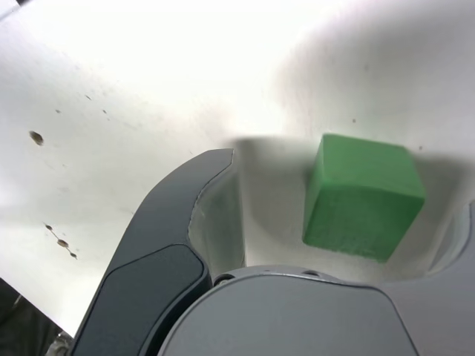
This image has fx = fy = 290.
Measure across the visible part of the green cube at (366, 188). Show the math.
Physical span ≈ 5.5 cm
Opposite edges: (351, 254), (378, 141)
Span in the image = sqrt((378 - 351)^2 + (254 - 141)^2) = 116 px
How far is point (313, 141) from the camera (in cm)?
14.9
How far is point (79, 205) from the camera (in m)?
0.229
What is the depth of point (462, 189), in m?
0.144
